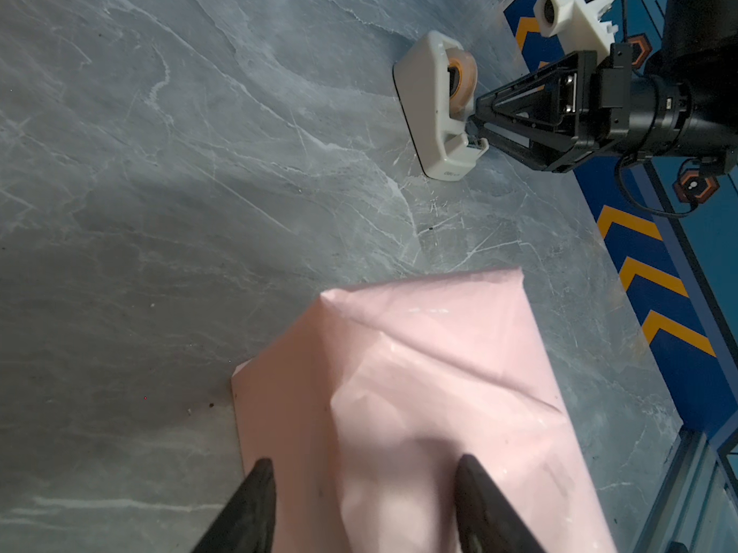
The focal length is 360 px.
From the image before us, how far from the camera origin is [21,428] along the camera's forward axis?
5.60 inches

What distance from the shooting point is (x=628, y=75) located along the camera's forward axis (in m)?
0.260

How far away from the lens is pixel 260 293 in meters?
0.213

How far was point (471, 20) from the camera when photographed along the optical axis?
1.616 feet

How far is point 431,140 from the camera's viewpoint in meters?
0.322

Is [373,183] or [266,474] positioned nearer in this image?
[266,474]

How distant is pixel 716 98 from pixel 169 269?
39.8cm

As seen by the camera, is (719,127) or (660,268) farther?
(660,268)

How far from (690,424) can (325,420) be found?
69.4cm

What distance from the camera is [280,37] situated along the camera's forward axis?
28.0 centimetres

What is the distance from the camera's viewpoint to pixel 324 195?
260mm

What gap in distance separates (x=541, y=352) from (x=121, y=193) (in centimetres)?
20.7

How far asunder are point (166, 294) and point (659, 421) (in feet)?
1.889

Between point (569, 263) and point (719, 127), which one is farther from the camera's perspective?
point (569, 263)

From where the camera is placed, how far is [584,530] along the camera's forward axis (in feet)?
0.340

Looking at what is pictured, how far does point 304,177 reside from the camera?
0.255 meters

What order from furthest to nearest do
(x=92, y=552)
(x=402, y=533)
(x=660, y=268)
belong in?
1. (x=660, y=268)
2. (x=92, y=552)
3. (x=402, y=533)

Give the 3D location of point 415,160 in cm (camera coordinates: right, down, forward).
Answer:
(4.3, -10.0, 33.2)

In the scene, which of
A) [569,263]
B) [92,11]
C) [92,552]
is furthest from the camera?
[569,263]

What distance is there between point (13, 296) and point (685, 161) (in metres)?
0.696

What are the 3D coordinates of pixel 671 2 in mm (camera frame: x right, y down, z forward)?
(243, -206, 289)

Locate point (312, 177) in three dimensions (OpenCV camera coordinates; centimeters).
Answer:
(-4.1, -6.7, 25.9)

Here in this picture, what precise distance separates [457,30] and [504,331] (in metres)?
0.467
